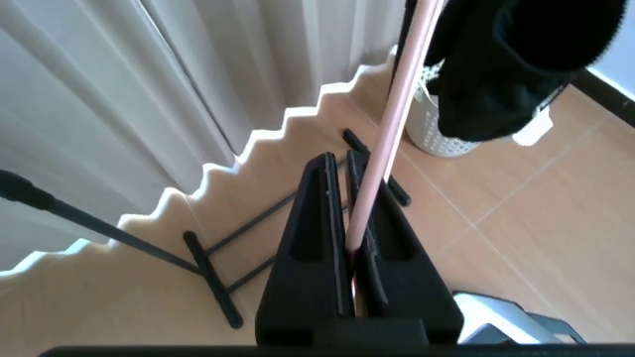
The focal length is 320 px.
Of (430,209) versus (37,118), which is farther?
(430,209)

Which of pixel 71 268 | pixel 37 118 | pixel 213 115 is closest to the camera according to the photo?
pixel 37 118

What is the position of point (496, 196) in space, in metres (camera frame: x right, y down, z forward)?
(0.696, 0.074, 1.223)

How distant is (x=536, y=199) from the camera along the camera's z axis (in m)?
1.21

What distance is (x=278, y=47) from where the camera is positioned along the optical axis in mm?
1090

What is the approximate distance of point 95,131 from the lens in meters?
0.86

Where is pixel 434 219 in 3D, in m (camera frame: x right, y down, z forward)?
(0.448, 0.158, 1.204)

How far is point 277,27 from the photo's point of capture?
101.3 centimetres

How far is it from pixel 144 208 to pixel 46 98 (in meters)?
0.58

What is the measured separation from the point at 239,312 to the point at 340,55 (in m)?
1.05

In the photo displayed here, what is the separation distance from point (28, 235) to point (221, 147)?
2.214 feet

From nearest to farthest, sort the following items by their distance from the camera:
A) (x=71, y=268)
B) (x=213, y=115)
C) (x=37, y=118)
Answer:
(x=37, y=118) → (x=213, y=115) → (x=71, y=268)

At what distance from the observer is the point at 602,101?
4.434 feet

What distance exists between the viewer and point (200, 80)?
3.036 feet

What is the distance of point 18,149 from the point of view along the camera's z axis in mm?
777

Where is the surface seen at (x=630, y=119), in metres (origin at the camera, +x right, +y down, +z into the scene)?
(1.290, -0.235, 1.302)

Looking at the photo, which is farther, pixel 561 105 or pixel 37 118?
pixel 561 105

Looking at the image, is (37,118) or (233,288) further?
(233,288)

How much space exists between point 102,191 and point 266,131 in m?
0.64

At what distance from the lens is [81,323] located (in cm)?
112.5

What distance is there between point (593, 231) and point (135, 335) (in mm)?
1655

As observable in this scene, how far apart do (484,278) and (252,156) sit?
99.0cm

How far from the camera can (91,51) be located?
715 mm
